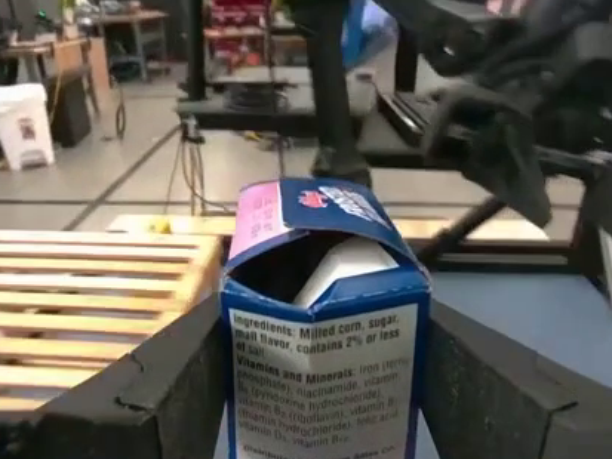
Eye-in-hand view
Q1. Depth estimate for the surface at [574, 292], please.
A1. It's roughly 674 mm from the lens.

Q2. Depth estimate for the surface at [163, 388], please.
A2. It's roughly 62 mm from the lens.

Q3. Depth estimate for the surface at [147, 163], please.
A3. It's roughly 3821 mm from the lens.

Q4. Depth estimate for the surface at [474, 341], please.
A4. It's roughly 80 mm from the lens.

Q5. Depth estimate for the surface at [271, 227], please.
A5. It's roughly 93 mm from the lens.

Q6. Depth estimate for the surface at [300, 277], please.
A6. It's roughly 97 mm from the lens.

